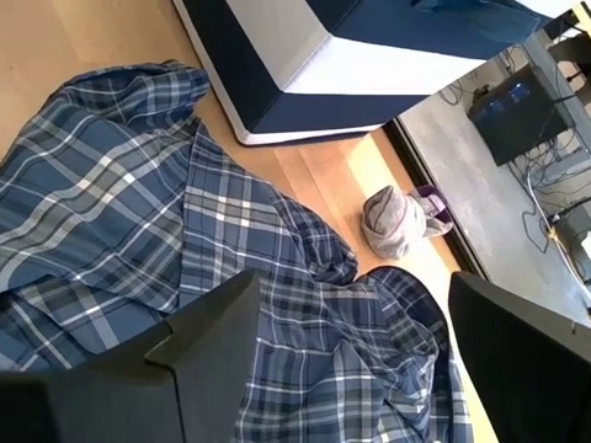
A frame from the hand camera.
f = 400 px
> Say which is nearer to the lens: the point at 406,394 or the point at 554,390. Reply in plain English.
The nearer to the camera, of the point at 406,394 and the point at 554,390, is the point at 554,390.
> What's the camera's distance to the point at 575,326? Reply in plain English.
Relative to the camera, the point at 575,326 sits at a depth of 7cm.
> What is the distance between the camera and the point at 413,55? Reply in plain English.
The estimated depth of the point at 413,55 from the camera is 31cm.
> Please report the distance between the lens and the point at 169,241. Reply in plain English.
The distance from the camera to the point at 169,241 comes out to 24cm.
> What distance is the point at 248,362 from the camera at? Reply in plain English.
The point at 248,362 appears at a camera distance of 9cm.
